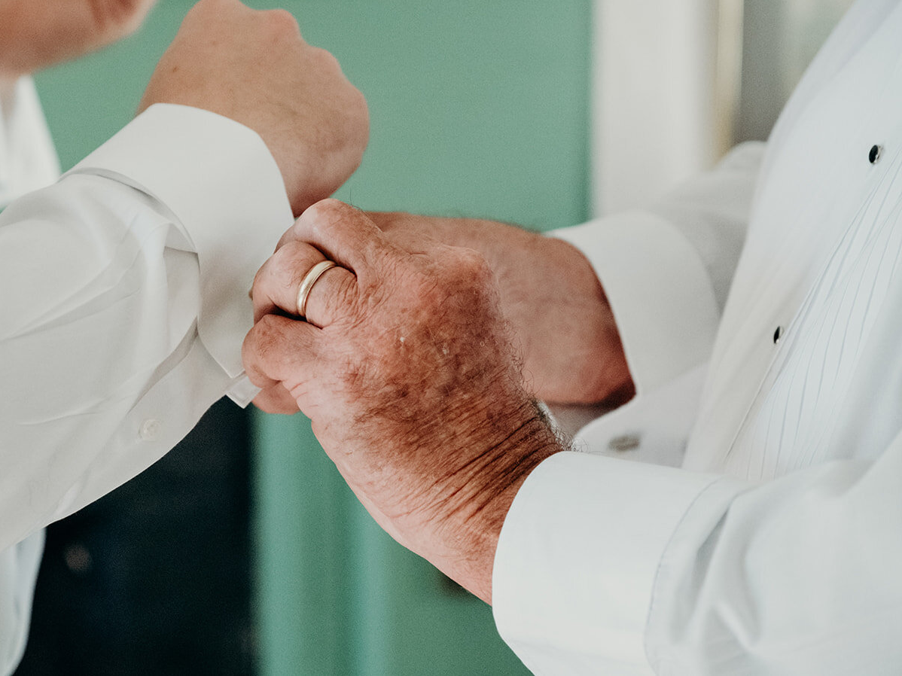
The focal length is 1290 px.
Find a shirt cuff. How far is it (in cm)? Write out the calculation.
Pixel: (207, 205)
Edge pixels: (164, 104), (251, 396)
Size in pixels = √((251 − 164)² + (396 − 104)²) = 305 px
Actual size ≈ 9.5 cm
Distance = focal length × actual size ÷ size in pixels = 1290 × 9.5 ÷ 305 = 40.2 cm
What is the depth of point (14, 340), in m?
0.358
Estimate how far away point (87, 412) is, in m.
0.378
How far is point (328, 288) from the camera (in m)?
0.392
